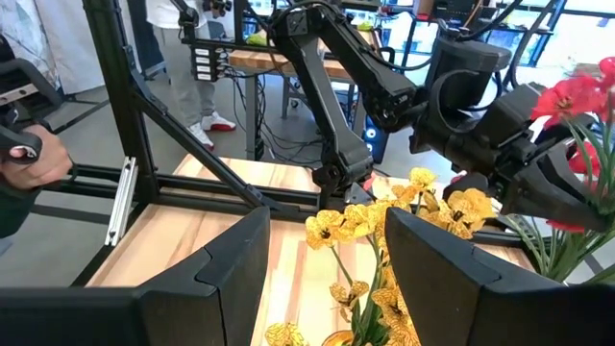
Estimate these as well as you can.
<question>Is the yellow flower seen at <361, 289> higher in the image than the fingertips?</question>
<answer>No.</answer>
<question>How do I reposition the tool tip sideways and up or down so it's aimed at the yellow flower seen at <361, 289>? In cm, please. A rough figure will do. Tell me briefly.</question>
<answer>About 3 centimetres right and 9 centimetres down.</answer>
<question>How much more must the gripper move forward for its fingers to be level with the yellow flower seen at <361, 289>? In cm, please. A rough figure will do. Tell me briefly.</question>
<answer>Approx. 7 centimetres.</answer>
